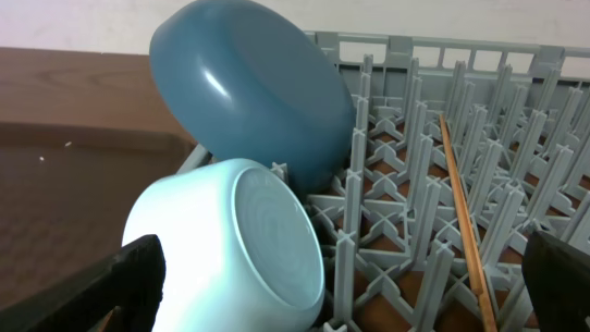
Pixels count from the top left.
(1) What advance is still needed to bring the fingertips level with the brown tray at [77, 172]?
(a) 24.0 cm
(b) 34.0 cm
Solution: a
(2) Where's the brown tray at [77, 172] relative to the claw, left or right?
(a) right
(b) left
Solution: b
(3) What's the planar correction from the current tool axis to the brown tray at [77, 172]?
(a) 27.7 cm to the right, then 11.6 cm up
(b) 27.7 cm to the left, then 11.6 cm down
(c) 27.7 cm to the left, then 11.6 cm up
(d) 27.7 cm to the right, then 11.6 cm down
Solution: b
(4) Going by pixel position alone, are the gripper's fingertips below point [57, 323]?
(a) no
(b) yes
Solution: a
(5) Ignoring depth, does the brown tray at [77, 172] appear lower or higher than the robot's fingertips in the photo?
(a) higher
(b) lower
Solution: a
